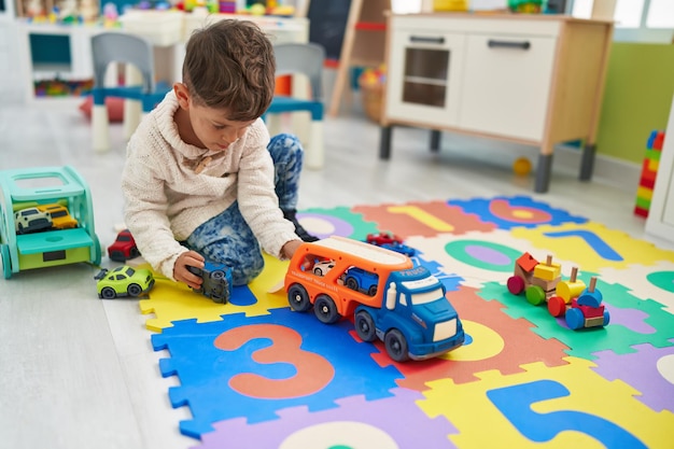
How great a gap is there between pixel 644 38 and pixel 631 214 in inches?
30.9

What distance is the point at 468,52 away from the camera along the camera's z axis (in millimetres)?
2242

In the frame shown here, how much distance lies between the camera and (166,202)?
118 centimetres

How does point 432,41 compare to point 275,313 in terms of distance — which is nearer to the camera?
point 275,313

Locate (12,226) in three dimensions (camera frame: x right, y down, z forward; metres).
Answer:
(-0.62, 0.00, 1.16)

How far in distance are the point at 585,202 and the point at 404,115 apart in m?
0.81

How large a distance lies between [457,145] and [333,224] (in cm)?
151

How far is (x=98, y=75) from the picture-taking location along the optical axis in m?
2.28

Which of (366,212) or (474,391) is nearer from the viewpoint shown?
(474,391)

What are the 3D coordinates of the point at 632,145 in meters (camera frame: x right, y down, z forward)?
(1.10, -0.29, 2.28)

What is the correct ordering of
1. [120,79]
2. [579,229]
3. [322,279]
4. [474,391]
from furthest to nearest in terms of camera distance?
[120,79] → [579,229] → [322,279] → [474,391]

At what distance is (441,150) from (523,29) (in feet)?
2.81

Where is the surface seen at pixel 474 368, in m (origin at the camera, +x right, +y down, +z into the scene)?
(0.21, 0.22, 0.96)

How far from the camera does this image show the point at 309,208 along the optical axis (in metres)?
1.78

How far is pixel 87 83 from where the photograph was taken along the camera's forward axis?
12.2 feet

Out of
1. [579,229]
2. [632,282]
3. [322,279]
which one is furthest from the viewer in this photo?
[579,229]

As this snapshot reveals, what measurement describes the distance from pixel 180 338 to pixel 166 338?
22 millimetres

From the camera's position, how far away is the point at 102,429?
30.6 inches

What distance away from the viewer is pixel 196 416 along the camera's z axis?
0.80 m

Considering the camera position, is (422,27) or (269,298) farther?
(422,27)

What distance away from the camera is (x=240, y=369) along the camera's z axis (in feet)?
3.02

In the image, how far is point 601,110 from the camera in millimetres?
2395

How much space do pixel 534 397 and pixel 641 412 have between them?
147 mm
